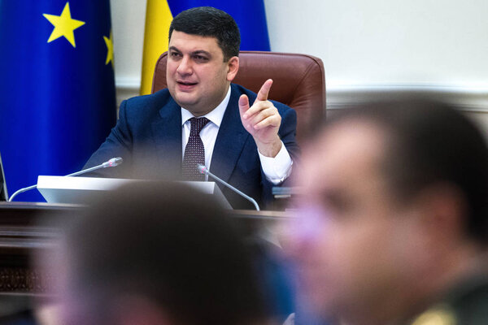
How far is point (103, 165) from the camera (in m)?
5.620
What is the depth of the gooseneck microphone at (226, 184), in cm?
558.3
